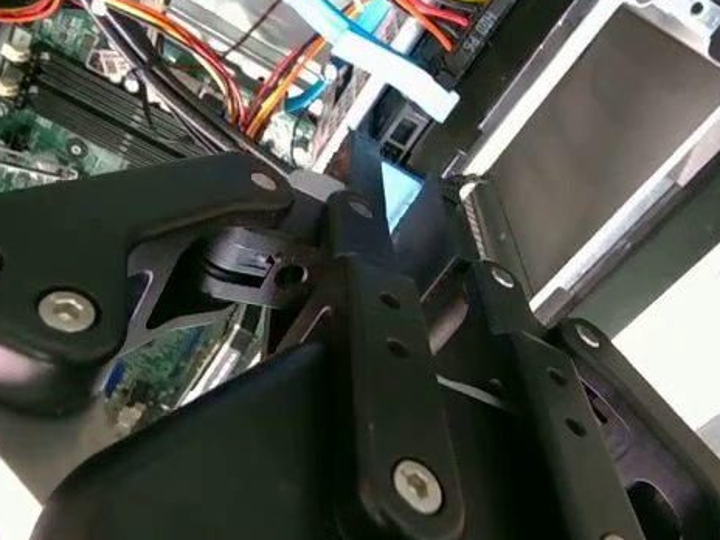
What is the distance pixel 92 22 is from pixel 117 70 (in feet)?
0.09

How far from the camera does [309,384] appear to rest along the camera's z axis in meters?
0.08

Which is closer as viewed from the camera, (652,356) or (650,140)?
(650,140)

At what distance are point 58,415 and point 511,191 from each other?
26.3cm

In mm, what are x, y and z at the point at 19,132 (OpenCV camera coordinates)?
(-186, -75, 325)

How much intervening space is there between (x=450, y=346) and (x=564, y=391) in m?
0.03

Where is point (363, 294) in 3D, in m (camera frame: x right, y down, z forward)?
(0.001, 0.003, 0.090)

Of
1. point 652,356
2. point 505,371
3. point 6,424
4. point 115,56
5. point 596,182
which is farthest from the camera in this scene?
point 652,356

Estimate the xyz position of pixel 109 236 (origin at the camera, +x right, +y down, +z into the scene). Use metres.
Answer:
(-0.033, -0.004, 0.080)

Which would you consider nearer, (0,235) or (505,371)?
(0,235)

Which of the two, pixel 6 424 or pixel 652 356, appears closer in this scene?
pixel 6 424

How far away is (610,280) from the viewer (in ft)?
0.60

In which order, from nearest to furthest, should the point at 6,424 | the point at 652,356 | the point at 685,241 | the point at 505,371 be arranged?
the point at 6,424 < the point at 505,371 < the point at 685,241 < the point at 652,356

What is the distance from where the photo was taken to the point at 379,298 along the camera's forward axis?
90mm

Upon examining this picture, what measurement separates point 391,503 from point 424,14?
5.48 inches

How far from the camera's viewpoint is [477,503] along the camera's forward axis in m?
0.08

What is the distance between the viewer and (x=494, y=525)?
0.07 meters

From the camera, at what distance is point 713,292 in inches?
15.77

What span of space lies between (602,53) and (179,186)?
0.781ft

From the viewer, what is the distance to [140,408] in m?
0.43

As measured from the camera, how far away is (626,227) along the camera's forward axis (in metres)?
0.18

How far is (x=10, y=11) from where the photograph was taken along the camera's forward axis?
0.26 m
